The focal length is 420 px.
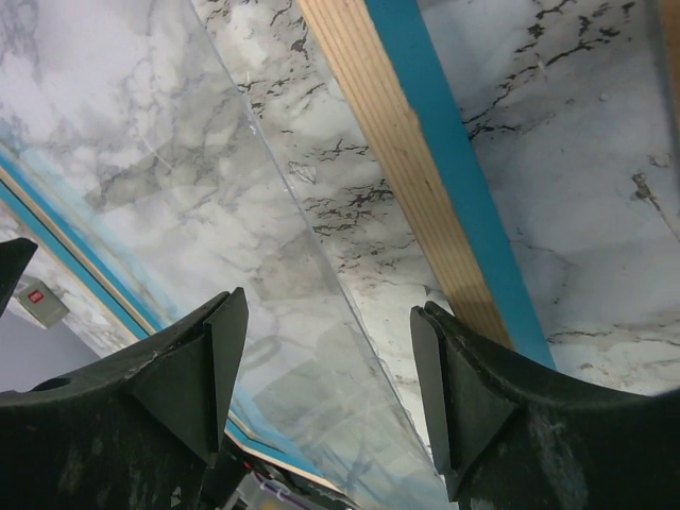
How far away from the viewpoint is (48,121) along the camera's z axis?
0.719ft

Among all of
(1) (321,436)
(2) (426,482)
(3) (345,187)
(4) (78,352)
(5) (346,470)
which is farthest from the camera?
(4) (78,352)

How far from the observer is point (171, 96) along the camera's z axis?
156mm

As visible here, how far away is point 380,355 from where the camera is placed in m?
0.202

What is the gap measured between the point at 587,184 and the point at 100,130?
8.09 inches

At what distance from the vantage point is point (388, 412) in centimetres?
24.0

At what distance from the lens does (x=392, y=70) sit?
0.089 metres

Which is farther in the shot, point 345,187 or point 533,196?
point 345,187

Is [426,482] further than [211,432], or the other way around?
[426,482]

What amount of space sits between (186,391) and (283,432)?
0.307m

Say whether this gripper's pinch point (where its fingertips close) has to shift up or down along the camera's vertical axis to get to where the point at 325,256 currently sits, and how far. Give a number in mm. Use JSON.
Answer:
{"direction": "up", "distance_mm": 20}

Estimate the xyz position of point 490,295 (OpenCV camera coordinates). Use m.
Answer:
(0.040, 0.010, 0.114)

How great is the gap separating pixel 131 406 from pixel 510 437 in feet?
0.219

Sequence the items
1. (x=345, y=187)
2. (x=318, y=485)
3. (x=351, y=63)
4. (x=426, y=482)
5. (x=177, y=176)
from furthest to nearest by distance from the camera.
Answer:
(x=318, y=485)
(x=426, y=482)
(x=177, y=176)
(x=345, y=187)
(x=351, y=63)

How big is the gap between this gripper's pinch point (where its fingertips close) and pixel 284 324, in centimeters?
9.1

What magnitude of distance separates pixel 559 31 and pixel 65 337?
763 millimetres

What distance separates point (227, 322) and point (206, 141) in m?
0.072

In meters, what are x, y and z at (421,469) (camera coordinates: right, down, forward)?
(0.051, 0.138, 0.271)

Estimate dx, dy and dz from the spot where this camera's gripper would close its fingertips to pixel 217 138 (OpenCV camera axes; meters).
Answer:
(-0.042, -0.065, 0.009)

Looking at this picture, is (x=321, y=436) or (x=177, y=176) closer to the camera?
(x=177, y=176)

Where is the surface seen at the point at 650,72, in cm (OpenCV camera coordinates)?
(6.0, -3.6, 8.0)

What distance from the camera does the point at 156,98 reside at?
0.161 metres

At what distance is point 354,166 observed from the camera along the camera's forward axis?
0.134 metres

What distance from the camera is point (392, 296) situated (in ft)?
0.550

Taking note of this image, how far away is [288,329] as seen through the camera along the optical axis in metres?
0.235

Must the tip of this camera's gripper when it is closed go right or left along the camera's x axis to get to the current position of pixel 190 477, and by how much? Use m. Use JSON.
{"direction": "left", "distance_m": 0.034}

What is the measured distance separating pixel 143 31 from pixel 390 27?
9.9cm
